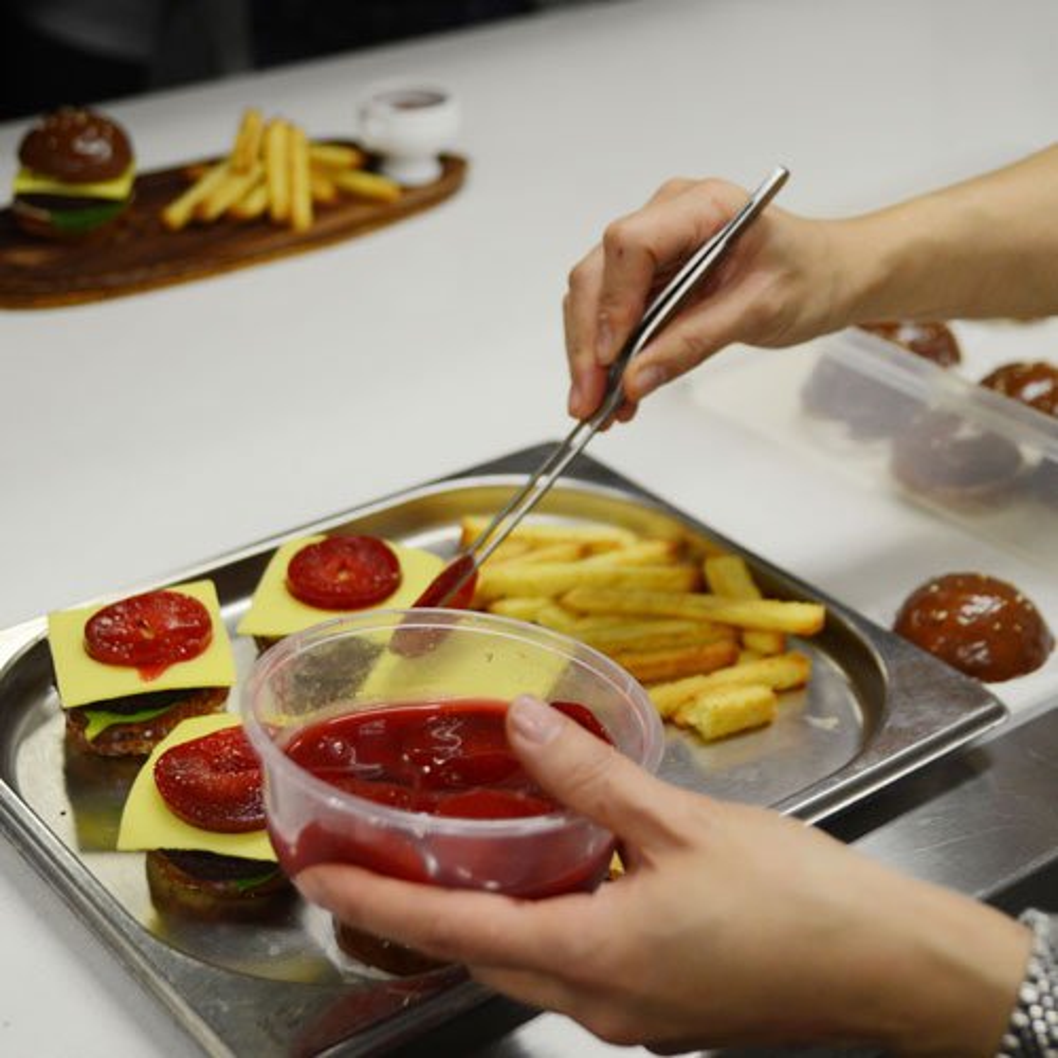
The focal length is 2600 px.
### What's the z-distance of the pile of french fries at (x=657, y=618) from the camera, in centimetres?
88cm

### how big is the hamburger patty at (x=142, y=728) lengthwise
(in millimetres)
51mm

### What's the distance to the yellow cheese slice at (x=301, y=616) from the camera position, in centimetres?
85cm

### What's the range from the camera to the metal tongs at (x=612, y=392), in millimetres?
854mm

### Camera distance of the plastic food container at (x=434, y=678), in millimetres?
772mm

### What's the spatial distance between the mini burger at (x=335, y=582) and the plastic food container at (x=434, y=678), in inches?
4in

